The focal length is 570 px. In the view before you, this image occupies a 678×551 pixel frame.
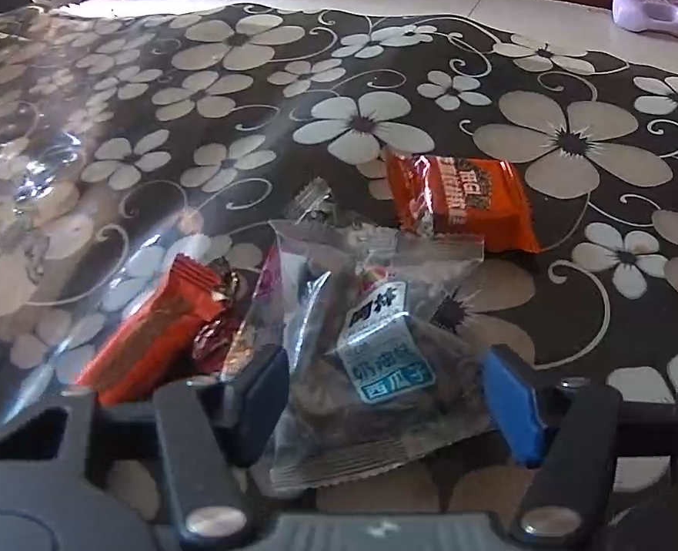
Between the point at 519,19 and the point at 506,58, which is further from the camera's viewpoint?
the point at 519,19

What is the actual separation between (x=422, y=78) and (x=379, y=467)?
0.242 meters

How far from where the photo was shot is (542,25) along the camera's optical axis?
4.579 feet

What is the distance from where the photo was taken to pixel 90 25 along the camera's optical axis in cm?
50.0

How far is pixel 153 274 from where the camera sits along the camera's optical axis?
0.795 ft

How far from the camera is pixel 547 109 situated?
0.306 meters

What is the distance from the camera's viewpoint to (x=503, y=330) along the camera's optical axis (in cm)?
20.9

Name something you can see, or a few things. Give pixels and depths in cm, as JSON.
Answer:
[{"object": "sunflower-seed packet", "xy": [369, 367], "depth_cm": 16.8}]

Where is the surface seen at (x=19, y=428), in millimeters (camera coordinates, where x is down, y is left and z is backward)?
(24, 49, -75)

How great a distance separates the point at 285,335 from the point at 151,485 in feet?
0.213

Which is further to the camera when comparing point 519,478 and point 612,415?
point 519,478

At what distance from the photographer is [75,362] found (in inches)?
8.49

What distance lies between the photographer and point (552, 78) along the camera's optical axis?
0.331m

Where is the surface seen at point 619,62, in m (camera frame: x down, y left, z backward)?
(-0.147, -0.196, -0.346)

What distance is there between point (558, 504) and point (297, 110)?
11.65 inches

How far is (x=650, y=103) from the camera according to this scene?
30.4 centimetres

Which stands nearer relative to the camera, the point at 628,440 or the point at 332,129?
the point at 628,440

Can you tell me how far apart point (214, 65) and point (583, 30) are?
1.335 meters
